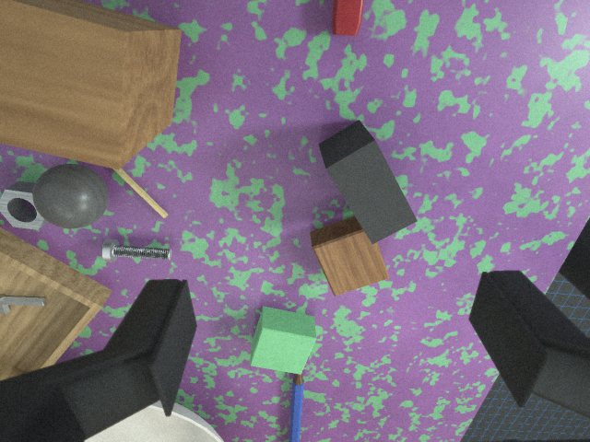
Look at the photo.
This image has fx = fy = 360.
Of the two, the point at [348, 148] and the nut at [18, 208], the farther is the nut at [18, 208].
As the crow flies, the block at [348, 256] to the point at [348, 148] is 7.7 centimeters.
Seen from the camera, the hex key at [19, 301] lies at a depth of 26.0 centimeters.
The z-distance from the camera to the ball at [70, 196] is 19.6 centimeters.
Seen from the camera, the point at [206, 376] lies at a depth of 31.6 centimeters.
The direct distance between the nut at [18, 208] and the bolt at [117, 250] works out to 6.4 centimeters.
